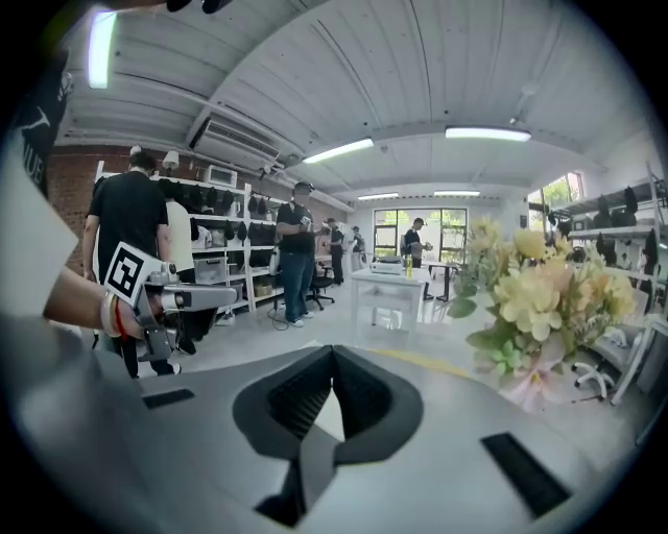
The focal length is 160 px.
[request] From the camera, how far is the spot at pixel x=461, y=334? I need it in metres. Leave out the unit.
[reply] 1.70
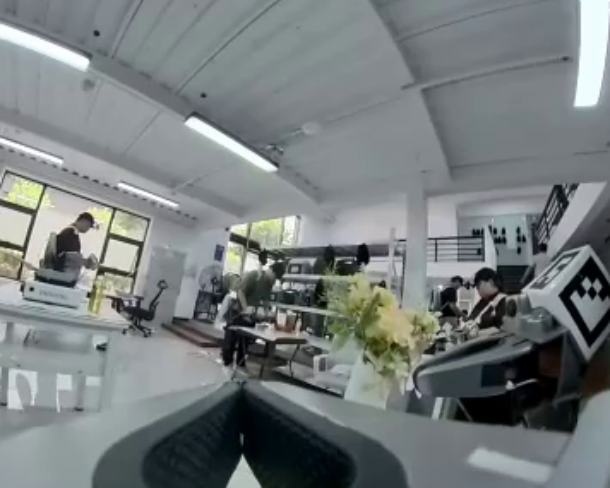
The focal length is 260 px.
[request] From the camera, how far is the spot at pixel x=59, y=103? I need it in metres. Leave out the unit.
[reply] 2.13
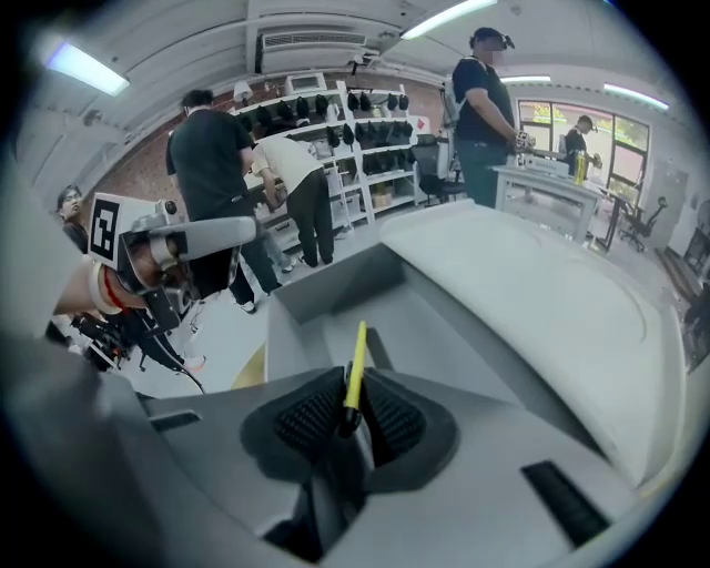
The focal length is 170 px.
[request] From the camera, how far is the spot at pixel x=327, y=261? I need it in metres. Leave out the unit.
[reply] 1.87
